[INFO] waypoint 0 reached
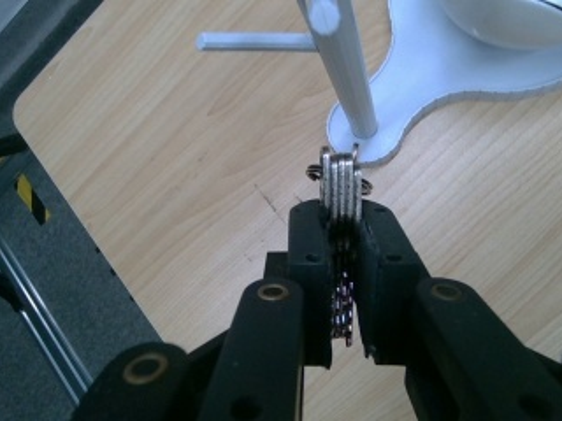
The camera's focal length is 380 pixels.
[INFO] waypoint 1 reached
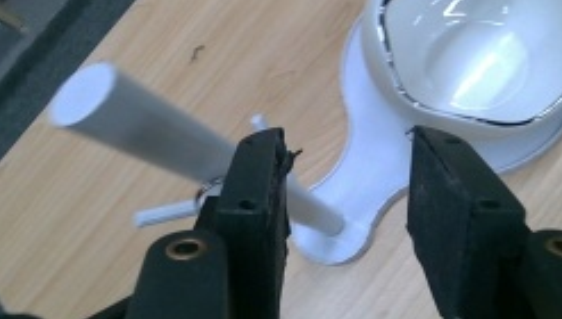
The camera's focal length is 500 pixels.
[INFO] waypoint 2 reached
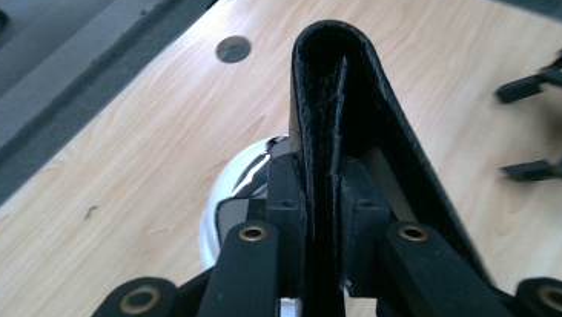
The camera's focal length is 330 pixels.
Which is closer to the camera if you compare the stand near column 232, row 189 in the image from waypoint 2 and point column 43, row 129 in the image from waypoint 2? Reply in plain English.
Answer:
The stand near column 232, row 189 in the image from waypoint 2 is nearer the lens.
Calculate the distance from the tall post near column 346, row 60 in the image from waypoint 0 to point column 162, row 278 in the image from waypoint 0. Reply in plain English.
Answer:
I get 0.244 m.
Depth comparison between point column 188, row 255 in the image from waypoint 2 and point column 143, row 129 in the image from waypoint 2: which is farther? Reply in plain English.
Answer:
The more distant is point column 143, row 129 in the image from waypoint 2.
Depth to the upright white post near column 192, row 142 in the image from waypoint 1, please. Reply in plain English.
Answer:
The camera is 0.158 m from the upright white post near column 192, row 142 in the image from waypoint 1.
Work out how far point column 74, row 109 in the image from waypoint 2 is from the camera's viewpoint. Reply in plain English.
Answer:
Close to 1.196 m.
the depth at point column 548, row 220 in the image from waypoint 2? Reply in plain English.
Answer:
Looks like 0.314 m.
